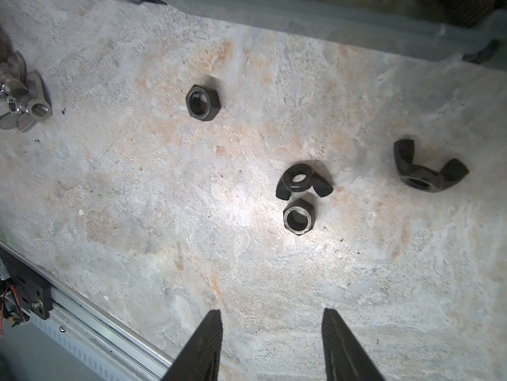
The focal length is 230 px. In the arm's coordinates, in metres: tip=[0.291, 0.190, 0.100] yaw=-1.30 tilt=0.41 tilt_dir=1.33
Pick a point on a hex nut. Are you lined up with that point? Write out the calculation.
Hex nut: at (201, 98)
Where the gripper would land: (309, 232)
Offset right in the image ≈ -0.081 m
Offset up in the image ≈ 0.090 m
Image right, in the arm's axes = (cos(yaw), sin(yaw)) = (cos(-1.30), sin(-1.30)) = (0.267, -0.964)
Image up, in the arm's axes = (-sin(yaw), cos(yaw)) = (0.964, 0.267)
Move = offset right · image right + offset up · image up = -0.081 · (0.267, -0.964) + 0.090 · (0.964, 0.267) = (0.065, 0.102) m
Target = tip + move = (0.291, 0.190) + (0.065, 0.102) = (0.356, 0.292) m
Distance to move = √(0.065² + 0.102²) = 0.121 m
Lined up (within 0.02 m)? 0.121 ≥ 0.02, so no
